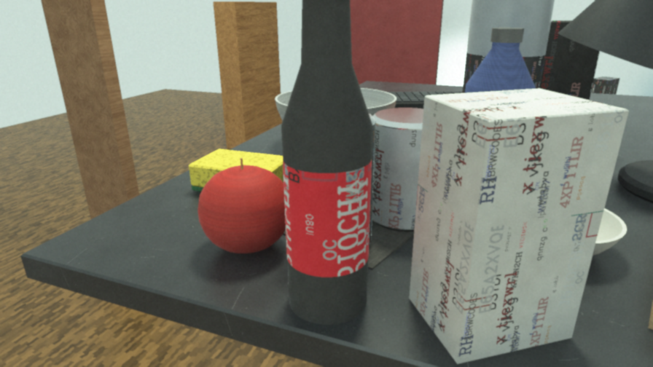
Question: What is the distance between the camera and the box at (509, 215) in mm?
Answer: 245mm from the camera.

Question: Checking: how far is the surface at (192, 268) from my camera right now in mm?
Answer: About 383mm from the camera.

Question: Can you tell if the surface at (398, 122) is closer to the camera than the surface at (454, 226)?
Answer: no

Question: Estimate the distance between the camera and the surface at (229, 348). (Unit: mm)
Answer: Roughly 1497mm from the viewpoint.

